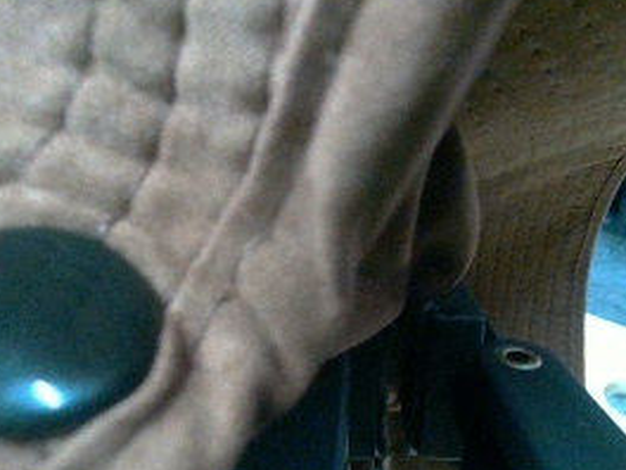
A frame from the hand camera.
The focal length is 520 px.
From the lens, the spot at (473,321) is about 7.7 cm away.
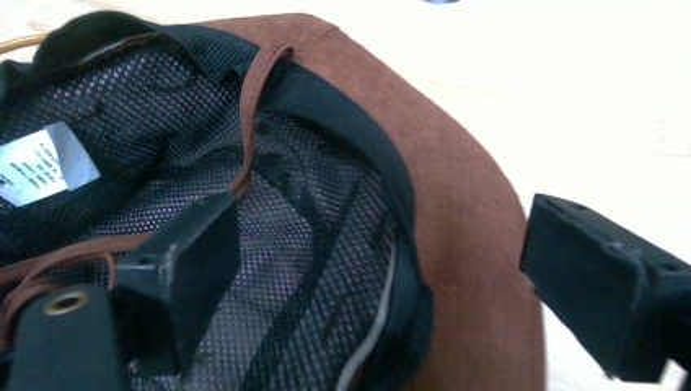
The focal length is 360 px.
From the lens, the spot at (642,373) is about 6.7 cm away.
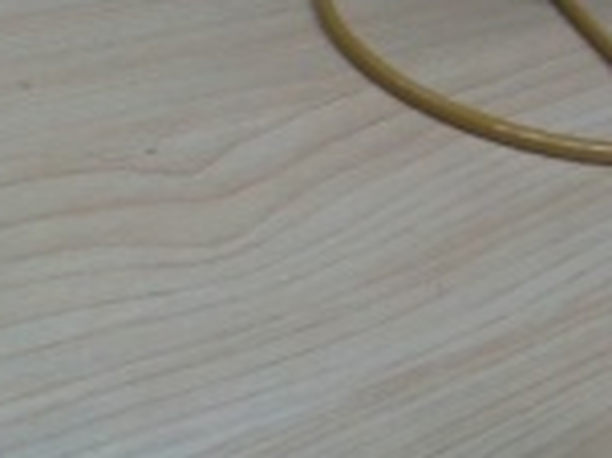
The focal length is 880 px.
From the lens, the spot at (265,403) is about 18.0 cm away.
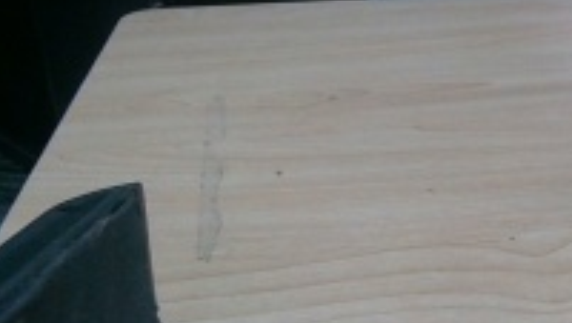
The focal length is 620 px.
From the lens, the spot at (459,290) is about 21.4 cm away.
